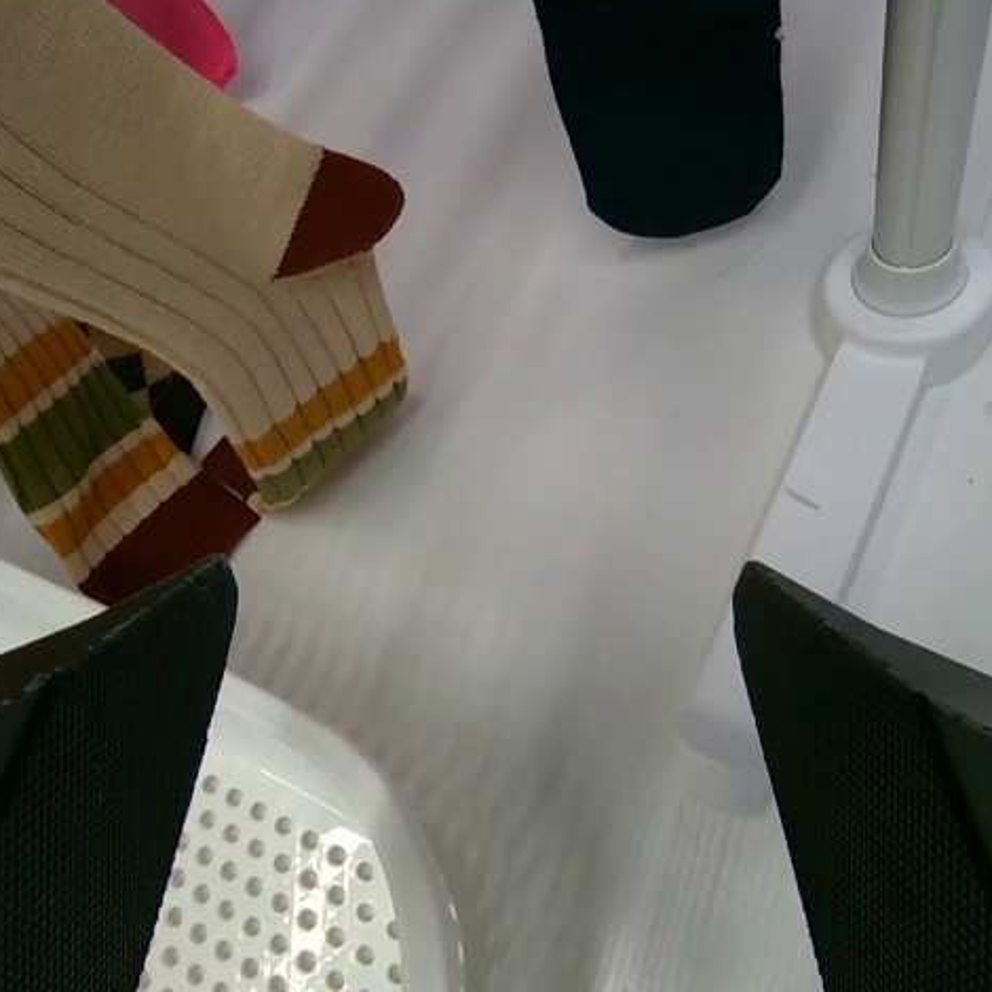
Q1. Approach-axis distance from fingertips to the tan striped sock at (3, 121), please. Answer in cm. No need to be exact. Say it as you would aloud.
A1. eight centimetres

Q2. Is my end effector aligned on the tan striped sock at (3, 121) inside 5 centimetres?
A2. nope

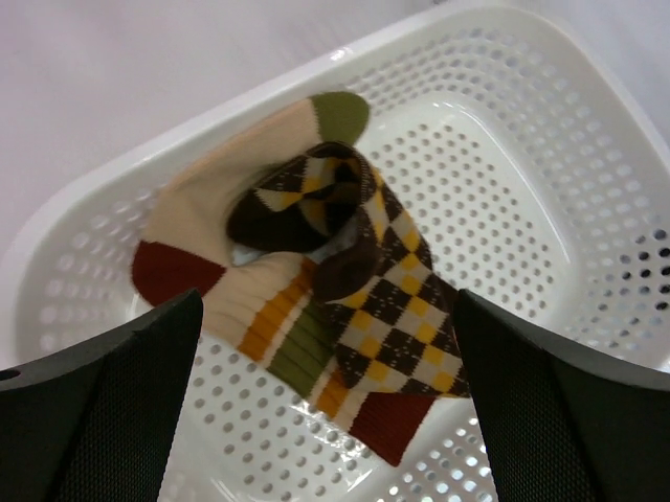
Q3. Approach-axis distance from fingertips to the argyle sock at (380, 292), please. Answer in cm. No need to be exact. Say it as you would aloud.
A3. six centimetres

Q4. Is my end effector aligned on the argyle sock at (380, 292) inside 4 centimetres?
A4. nope

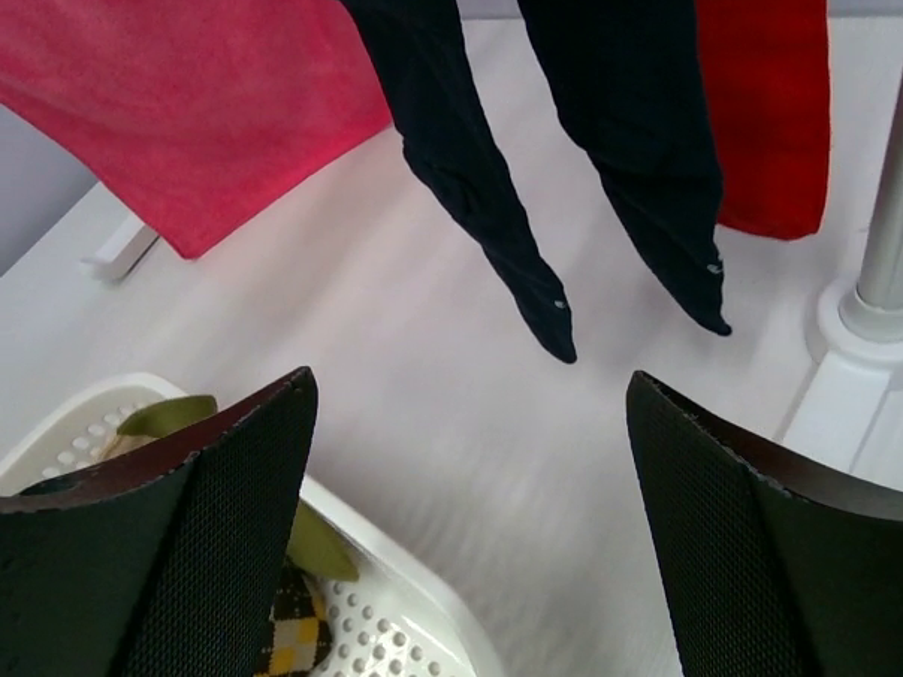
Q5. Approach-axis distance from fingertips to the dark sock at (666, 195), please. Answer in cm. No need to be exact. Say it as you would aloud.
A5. nine centimetres

